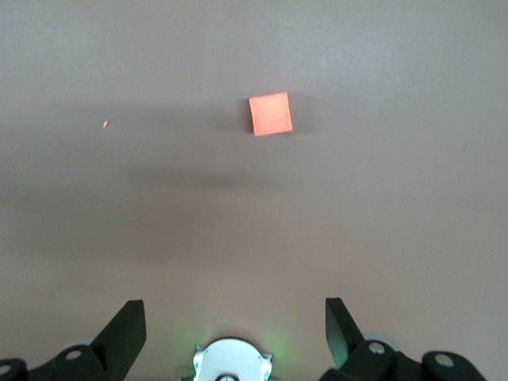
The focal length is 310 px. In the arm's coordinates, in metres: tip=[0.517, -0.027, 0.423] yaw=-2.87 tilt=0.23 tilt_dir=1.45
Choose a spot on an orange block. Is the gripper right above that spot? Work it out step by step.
Orange block: pixel (271, 115)
Spot straight below the gripper: (268, 149)
Offset right in the image: about 0.007 m
Offset up in the image: about 0.062 m
Image right, in the arm's axes = (cos(yaw), sin(yaw)) = (cos(-2.87), sin(-2.87)) = (-0.963, -0.268)
Image up, in the arm's axes = (-sin(yaw), cos(yaw)) = (0.268, -0.963)
Move = offset right * image right + offset up * image up = 0.007 * (-0.963, -0.268) + 0.062 * (0.268, -0.963) = (0.010, -0.062) m
Goal = tip + move = (0.517, -0.027) + (0.010, -0.062) = (0.527, -0.089) m
Distance to move = sqrt(0.010^2 + (-0.062)^2) = 0.063 m
Lined up (within 0.02 m)? 0.063 >= 0.02, so no
